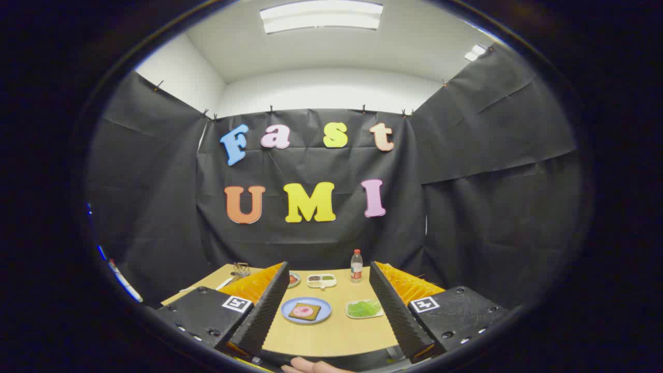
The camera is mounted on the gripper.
1. Determine whether the small white tray at (352, 314) or the red cap at (357, 252) is closer to the camera. Tell me briefly.
Going with the small white tray.
2. whether point (456, 121) is farther from the viewer than point (366, 180)
Write 1 for yes and 0 for no.
0
3. What depth would a depth sensor at the camera report for the small round dish at (293, 280)? [meters] Tell me briefly.
Roughly 0.771 m from the viewpoint.
4. If you measured from the camera, would point (234, 172) or the white divided dish at (321, 280) be closer? Tell me briefly.
Going with the white divided dish at (321, 280).
5. Is point (280, 111) nearer to the camera than point (450, 162), or the other way round? Answer in a sentence.
Point (450, 162) is closer to the camera.
6. Please tell me the depth of point (375, 237) as seen from the camera. [meters] Tell me briefly.
Roughly 1.172 m from the viewpoint.
